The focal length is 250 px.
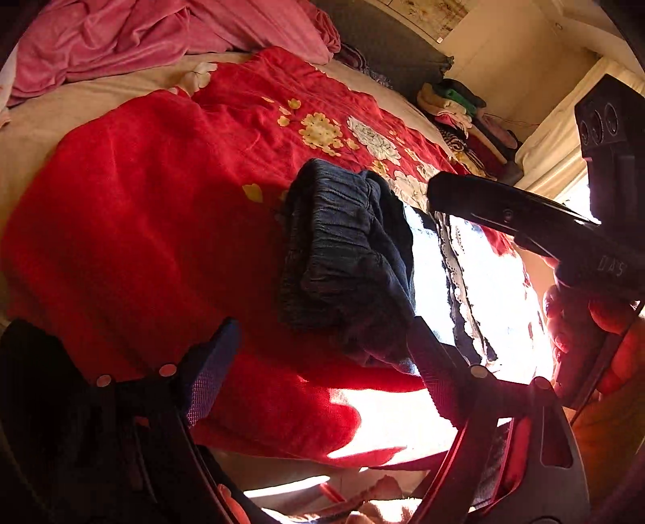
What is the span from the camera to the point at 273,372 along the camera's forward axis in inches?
4.76

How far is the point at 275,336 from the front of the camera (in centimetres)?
13.2

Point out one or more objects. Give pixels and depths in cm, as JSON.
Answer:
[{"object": "dark elastic waistband", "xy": [342, 250], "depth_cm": 12.2}]

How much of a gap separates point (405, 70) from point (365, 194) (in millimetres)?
2151

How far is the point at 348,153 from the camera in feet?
0.984

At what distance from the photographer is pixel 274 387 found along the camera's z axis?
0.117m

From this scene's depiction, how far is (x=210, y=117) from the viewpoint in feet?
0.649

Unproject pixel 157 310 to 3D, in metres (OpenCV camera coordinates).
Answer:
(-0.081, 0.026, 0.101)

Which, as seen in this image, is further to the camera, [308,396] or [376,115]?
[376,115]

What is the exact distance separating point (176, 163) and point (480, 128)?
2.137 m

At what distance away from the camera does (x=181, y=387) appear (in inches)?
2.50

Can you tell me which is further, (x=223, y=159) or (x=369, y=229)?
(x=223, y=159)

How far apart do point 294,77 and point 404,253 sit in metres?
0.511

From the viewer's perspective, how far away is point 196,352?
0.080 metres

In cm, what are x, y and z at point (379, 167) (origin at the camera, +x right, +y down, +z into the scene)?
(8.0, -12.4, 32.1)

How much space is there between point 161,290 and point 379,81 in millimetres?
1972

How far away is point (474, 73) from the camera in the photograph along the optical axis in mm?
1537

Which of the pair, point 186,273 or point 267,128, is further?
point 267,128
